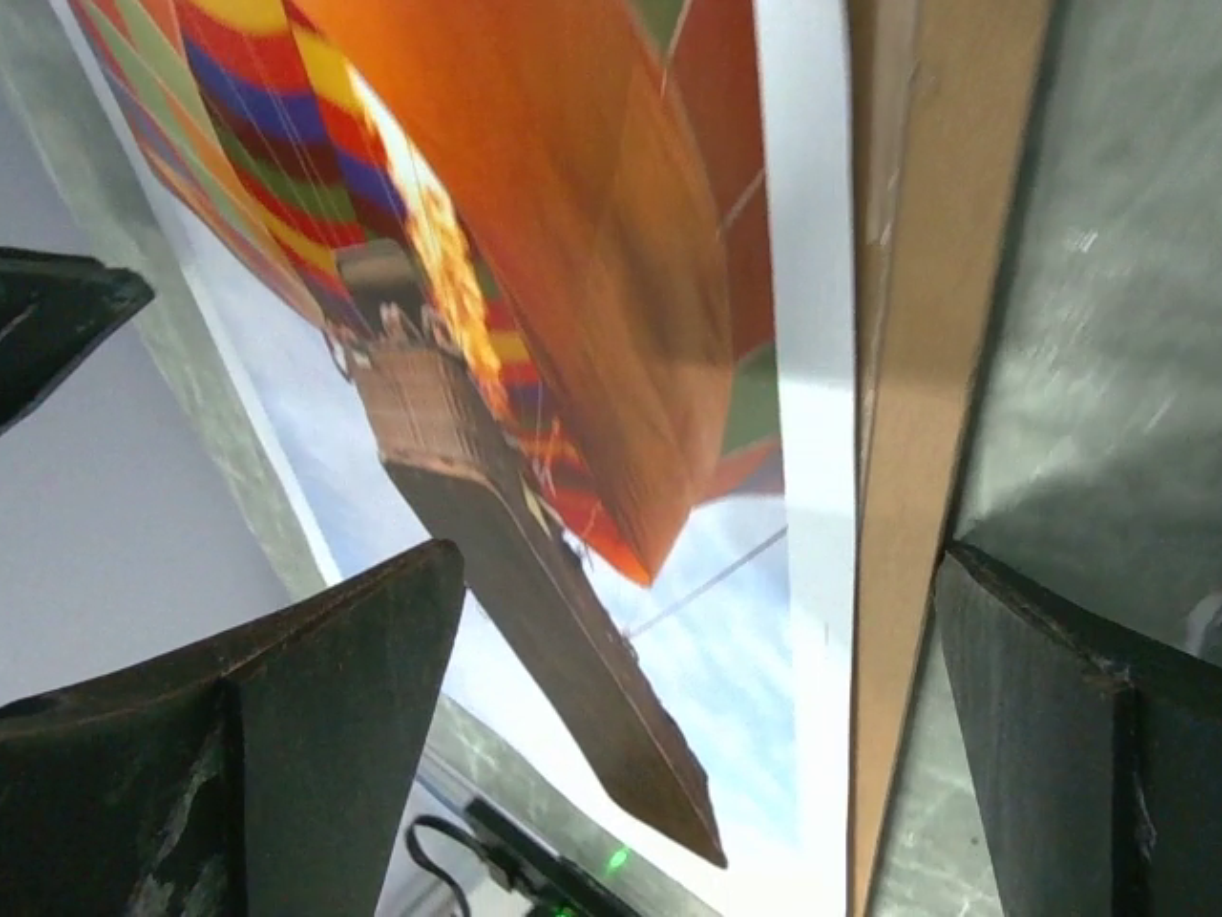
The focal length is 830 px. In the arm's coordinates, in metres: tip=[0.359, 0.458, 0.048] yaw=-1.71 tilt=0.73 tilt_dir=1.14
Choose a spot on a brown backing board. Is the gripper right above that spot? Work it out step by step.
Brown backing board: pixel (944, 52)
Spot straight below the gripper: (789, 485)
Offset right in the image ≈ 0.019 m
Offset up in the image ≈ 0.082 m
Image right, in the arm's axes = (cos(yaw), sin(yaw)) = (cos(-1.71), sin(-1.71)) = (-0.139, -0.990)
Image up, in the arm's axes = (-sin(yaw), cos(yaw)) = (0.990, -0.139)
Move = offset right · image right + offset up · image up = 0.019 · (-0.139, -0.990) + 0.082 · (0.990, -0.139) = (0.079, -0.030) m
Target = tip + move = (0.359, 0.458) + (0.079, -0.030) = (0.438, 0.428) m
Distance to move = √(0.079² + (-0.030)²) = 0.085 m
Lined up (within 0.02 m)? 0.085 ≥ 0.02, so no
